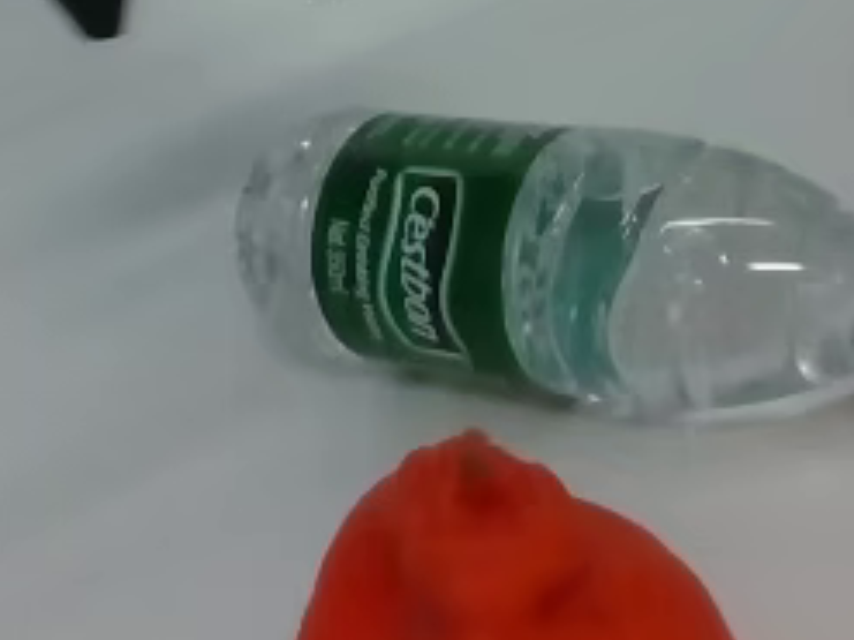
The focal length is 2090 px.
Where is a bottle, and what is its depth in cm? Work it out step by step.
Position in the image: (627, 275)
Edges: (605, 414), (651, 137)
Size in the image = √((651 - 605)² + (414 - 137)²) = 281 px
True size ≈ 6.3 cm
Depth = focal length × true size / size in the image = 2090 × 6.3 / 281 = 46.9 cm
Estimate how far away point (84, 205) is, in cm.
64.1
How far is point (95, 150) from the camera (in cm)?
67.4
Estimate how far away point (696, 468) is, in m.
0.448
